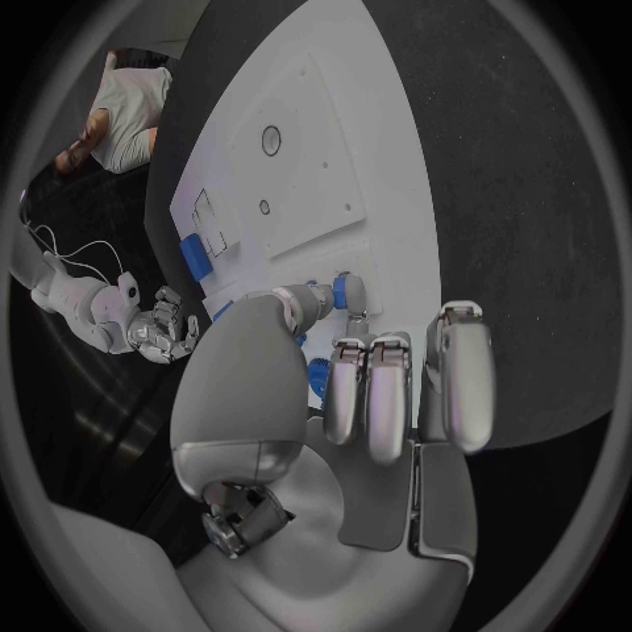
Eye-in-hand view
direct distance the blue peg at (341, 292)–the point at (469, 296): 10.7 cm
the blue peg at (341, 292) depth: 13.5 cm
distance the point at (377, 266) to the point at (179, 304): 32.0 cm
